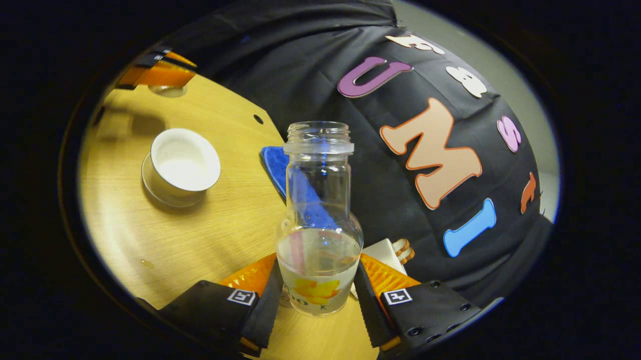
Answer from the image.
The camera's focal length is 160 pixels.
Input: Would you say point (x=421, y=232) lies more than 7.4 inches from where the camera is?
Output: Yep.
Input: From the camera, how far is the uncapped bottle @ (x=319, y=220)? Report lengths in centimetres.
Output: About 9.3 centimetres from the camera.
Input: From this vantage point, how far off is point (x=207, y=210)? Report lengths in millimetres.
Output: Approximately 196 millimetres.
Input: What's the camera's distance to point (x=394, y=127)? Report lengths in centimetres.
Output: I'd say 44.8 centimetres.
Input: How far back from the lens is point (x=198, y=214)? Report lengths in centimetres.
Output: Its depth is about 17.7 centimetres.
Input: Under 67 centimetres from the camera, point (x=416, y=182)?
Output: Yep.
